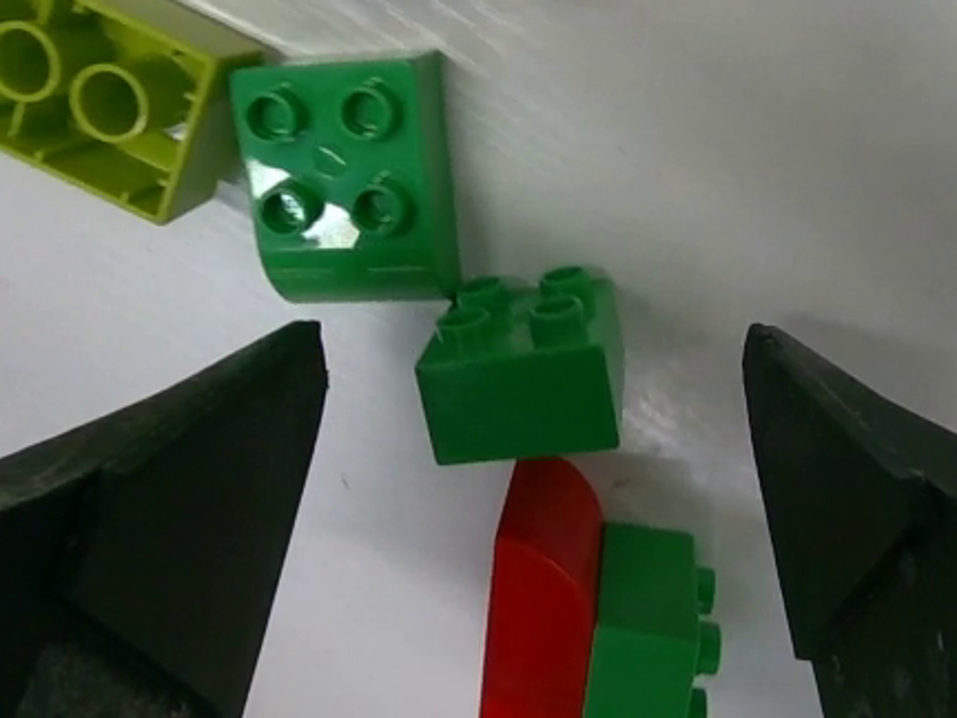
Prompt: Which way could the green brick @ (340, 138) slide in the image and risk hitting the red lego @ (552, 517), right or left?
A. right
B. left
Response: A. right

Prompt: Reading the photo row by row from the top, which of the red lego @ (552, 517) or the green brick @ (340, 138) would you reach first?
A. the red lego
B. the green brick
Response: B. the green brick

Prompt: Suppose someone exchanges the positions of the red lego @ (552, 517) and the green brick @ (340, 138); where would the red lego @ (552, 517) sit relative to the green brick @ (340, 138) in the photo, right or left?
A. left
B. right
Response: A. left

